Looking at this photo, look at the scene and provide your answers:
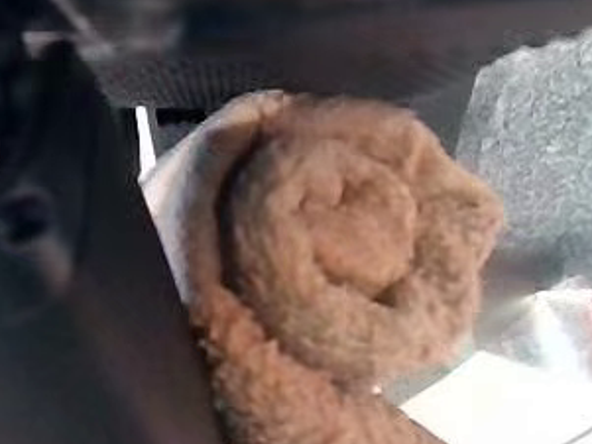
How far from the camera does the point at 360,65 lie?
75 mm

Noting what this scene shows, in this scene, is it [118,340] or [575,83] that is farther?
[575,83]

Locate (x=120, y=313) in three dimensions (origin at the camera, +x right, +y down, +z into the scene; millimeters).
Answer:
(-22, 11, 72)

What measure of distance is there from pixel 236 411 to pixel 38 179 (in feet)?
0.154

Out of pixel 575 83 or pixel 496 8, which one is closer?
pixel 496 8

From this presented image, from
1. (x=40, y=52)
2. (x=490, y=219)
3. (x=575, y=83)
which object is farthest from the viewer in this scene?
(x=575, y=83)

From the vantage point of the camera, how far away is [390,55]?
0.234 feet

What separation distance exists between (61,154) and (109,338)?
0.077 ft

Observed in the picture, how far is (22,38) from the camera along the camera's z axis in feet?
0.193

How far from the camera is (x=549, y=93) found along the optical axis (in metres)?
0.655

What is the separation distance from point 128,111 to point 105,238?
26mm

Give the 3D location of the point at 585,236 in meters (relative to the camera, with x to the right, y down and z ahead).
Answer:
(0.288, 0.017, 0.652)

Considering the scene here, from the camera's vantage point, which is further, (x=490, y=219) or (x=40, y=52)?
(x=490, y=219)

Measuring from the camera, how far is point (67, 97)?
63mm

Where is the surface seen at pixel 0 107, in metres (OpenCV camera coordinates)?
(-0.030, -0.012, 0.059)

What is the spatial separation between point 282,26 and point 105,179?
0.027 meters

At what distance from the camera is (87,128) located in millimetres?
66

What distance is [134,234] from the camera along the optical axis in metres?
0.074

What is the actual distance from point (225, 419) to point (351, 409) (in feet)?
0.064

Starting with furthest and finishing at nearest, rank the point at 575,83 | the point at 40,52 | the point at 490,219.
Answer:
1. the point at 575,83
2. the point at 490,219
3. the point at 40,52

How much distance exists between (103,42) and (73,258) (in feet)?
0.077

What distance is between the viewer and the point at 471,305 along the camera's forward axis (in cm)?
9.1

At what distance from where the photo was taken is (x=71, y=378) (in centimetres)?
6.9
